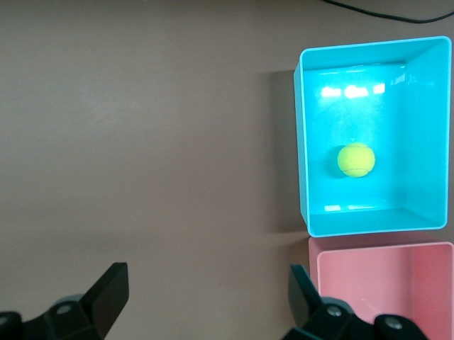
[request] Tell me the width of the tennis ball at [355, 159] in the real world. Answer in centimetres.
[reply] around 6.5 centimetres
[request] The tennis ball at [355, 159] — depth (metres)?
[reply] around 0.509 metres
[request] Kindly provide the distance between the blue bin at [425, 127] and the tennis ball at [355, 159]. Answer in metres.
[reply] around 0.137 metres
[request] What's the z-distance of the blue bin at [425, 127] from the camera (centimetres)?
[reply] around 49.3 centimetres
